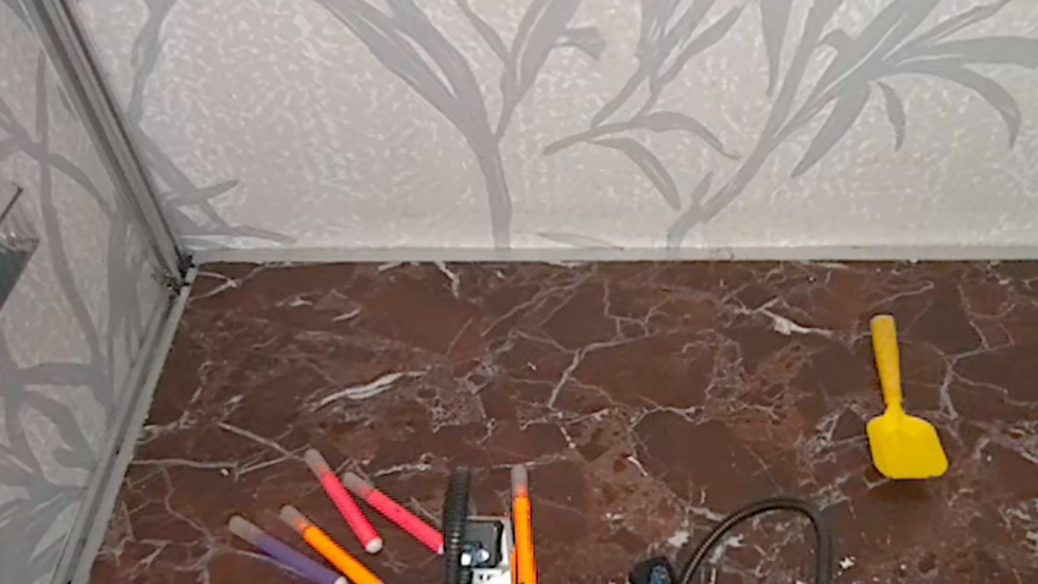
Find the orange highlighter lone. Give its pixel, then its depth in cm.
(370, 583), 96.4 cm
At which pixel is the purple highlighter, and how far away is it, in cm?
(245, 531), 100.1 cm
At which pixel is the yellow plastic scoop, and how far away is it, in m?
(904, 445), 1.060 m
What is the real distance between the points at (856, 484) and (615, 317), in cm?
32.3
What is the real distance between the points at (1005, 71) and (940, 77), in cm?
6.7
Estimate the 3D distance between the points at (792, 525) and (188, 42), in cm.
76.0
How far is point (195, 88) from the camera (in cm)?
110.3
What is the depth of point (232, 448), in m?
1.069
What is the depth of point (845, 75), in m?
1.108
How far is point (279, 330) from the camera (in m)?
1.173
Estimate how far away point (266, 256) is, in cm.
124.4
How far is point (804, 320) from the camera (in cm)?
118.2
